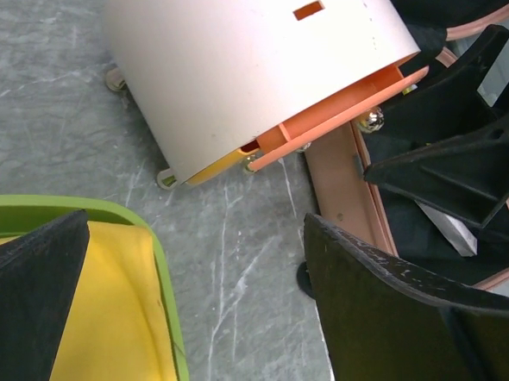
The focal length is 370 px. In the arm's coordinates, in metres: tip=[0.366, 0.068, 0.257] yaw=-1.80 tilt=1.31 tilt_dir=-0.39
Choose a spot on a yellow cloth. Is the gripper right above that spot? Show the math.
Yellow cloth: at (115, 346)
Going straight down, the gripper lands at: (94, 268)
Offset right in the image ~ 0.021 m
Offset up in the image ~ -0.056 m
Image right, in the arm's axes = (cos(yaw), sin(yaw)) = (cos(-1.80), sin(-1.80)) = (-0.227, -0.974)
Image up, in the arm's axes = (-sin(yaw), cos(yaw)) = (0.974, -0.227)
Move = offset right * image right + offset up * image up = 0.021 * (-0.227, -0.974) + (-0.056) * (0.974, -0.227) = (-0.059, -0.008) m
Target = tip + move = (0.366, 0.068) + (-0.059, -0.008) = (0.307, 0.060) m
Length of the move = sqrt((-0.059)**2 + (-0.008)**2) = 0.060 m
Lined up (within 0.02 m)? 0.060 >= 0.02, so no
